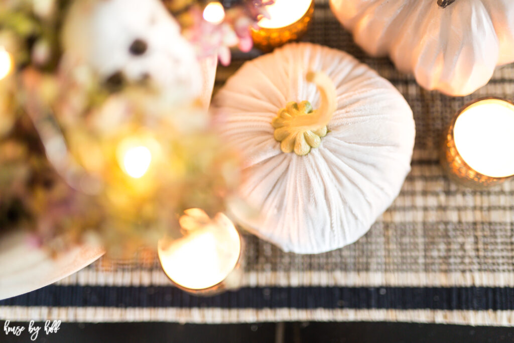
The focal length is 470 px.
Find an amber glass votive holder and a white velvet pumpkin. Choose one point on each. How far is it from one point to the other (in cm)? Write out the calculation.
Amber glass votive holder: at (214, 288), depth ≈ 35.5 cm
White velvet pumpkin: at (330, 168), depth ≈ 32.9 cm
Difference across the image ≈ 12.3 cm
Depth difference = 35.5 − 32.9 = 2.6 cm
Distance = √(difference across the image² + depth difference²) = √(12.3² + 2.6²) = 12.6 cm
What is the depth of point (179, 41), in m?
0.228
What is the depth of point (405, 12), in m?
0.342
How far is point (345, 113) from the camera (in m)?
0.335
